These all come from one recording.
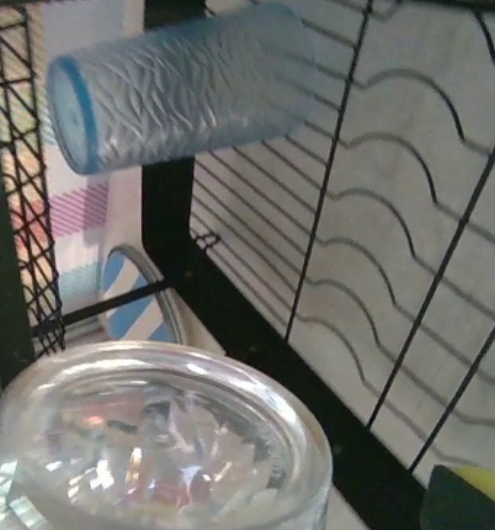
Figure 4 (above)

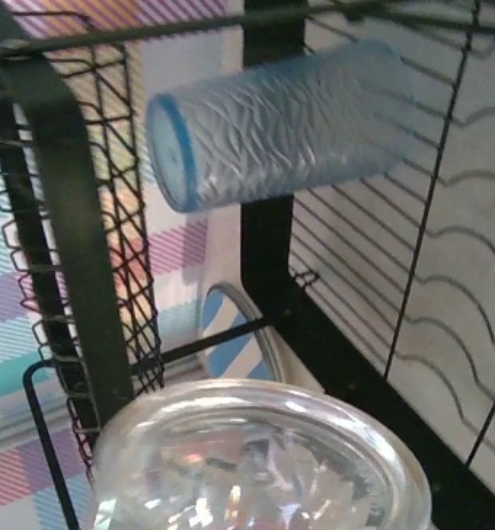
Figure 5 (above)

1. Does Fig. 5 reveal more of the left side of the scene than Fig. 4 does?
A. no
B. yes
B. yes
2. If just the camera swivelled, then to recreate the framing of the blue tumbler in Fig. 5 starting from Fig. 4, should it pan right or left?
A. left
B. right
A. left
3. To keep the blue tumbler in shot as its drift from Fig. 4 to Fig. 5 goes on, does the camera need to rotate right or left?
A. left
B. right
B. right
